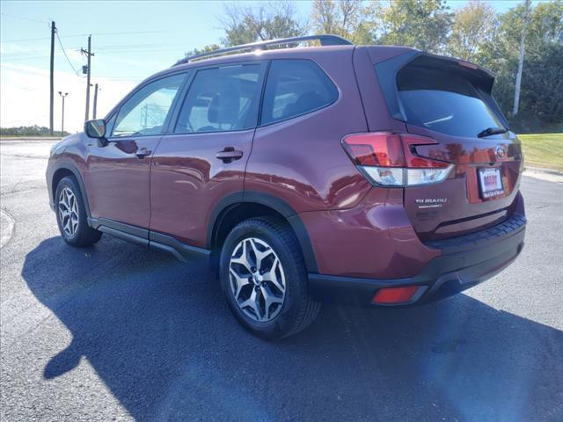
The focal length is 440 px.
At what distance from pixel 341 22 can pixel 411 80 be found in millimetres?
42763

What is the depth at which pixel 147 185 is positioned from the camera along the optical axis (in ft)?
12.0

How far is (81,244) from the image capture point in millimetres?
4875

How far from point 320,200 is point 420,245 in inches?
23.2

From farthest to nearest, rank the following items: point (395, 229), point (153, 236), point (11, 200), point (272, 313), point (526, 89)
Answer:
point (526, 89), point (11, 200), point (153, 236), point (272, 313), point (395, 229)

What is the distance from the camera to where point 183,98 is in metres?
3.59

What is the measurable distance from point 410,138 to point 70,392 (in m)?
2.29

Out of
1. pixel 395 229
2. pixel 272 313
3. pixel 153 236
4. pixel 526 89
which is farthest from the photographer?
pixel 526 89

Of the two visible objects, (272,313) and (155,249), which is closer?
(272,313)

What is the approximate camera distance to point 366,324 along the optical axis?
3.19 metres

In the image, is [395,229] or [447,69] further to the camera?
[447,69]

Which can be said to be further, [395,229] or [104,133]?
[104,133]

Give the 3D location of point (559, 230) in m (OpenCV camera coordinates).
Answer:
(3.82, 0.27, 6.03)

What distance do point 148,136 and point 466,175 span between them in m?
2.56

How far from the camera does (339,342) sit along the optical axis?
9.65 feet

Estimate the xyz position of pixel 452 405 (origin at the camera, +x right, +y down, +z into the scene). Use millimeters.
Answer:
(888, 1012, 2281)

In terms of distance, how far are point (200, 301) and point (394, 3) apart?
156 ft

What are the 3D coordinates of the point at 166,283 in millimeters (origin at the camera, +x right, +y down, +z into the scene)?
(-1036, 655, 3965)

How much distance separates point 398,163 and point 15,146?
24.2 metres

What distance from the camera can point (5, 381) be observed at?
2.50 metres

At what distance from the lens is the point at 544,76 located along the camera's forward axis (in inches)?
1409

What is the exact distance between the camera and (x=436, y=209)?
7.79 feet

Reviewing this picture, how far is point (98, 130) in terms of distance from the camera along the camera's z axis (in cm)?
420
